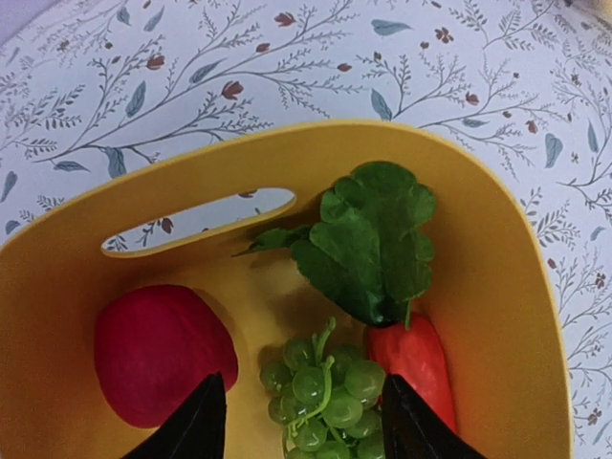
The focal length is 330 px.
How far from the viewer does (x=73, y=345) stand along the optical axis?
0.418 ft

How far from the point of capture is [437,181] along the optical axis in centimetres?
9.6

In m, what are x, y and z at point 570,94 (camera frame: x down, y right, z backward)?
(-0.117, 0.238, -0.207)

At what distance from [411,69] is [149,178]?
20.2 centimetres

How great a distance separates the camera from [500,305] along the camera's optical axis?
9.7cm

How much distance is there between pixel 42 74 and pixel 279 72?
239 mm

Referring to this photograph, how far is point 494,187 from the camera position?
0.260 ft

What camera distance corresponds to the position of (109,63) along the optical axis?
0.219m

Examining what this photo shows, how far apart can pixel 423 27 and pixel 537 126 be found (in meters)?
0.120

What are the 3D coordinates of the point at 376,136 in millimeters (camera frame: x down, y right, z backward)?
(-24, 20, -86)

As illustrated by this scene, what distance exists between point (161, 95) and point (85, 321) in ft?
0.538

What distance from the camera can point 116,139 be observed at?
0.684ft

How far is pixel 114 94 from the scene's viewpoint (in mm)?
214

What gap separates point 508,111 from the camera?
205mm

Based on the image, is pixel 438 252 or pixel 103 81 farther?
pixel 103 81

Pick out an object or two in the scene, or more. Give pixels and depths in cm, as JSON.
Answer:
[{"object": "yellow basket", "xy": [497, 288], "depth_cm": 9.7}]

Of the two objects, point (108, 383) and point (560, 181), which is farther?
point (560, 181)

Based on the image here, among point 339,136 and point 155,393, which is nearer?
point 339,136
